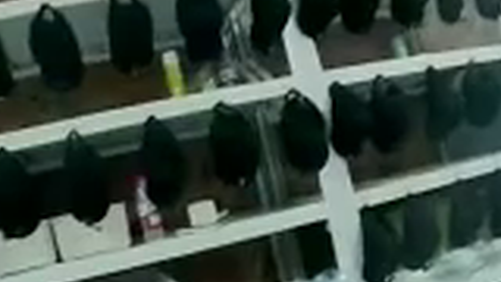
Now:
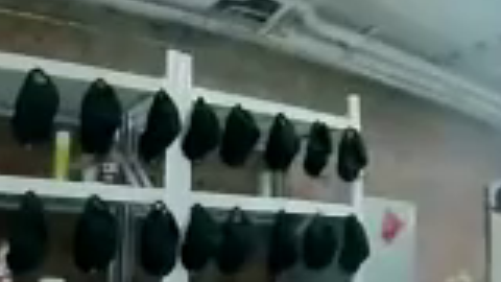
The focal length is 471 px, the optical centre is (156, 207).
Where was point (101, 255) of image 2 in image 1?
[246, 164]
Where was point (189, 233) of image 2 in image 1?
[334, 117]
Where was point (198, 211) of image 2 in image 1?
[338, 90]
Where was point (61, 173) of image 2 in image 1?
[178, 91]
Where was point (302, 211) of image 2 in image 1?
[452, 63]
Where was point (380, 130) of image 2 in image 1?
out of view
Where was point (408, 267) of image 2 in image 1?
out of view
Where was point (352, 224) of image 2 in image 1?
out of view
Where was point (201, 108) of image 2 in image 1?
out of view
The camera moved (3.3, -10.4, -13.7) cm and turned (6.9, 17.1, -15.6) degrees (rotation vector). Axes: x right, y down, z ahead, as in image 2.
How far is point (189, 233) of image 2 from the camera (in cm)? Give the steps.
In image 1: (334, 117)
Lens distortion: too large to triangulate
Depth ≈ 171.8 cm
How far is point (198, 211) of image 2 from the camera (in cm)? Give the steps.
In image 1: (338, 90)
Lens distortion: too large to triangulate
Depth ≈ 175.0 cm
